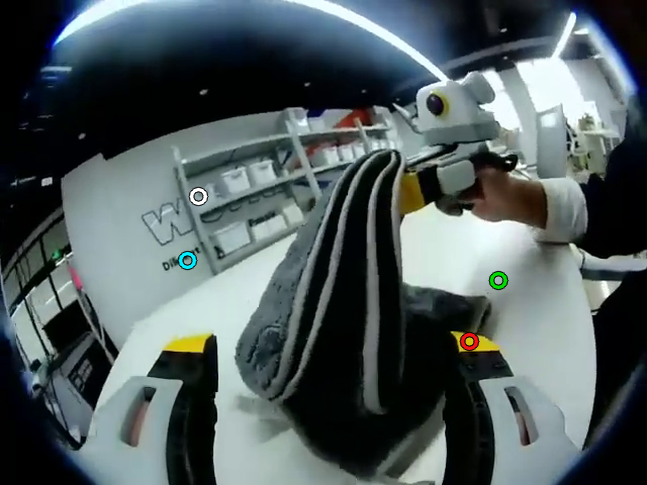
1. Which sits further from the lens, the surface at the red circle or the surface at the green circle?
the surface at the green circle
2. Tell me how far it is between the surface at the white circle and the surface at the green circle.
~2.41 metres
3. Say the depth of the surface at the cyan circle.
~2.20 metres
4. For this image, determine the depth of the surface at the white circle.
~1.95 metres
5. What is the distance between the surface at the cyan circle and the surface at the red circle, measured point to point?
~2.76 metres
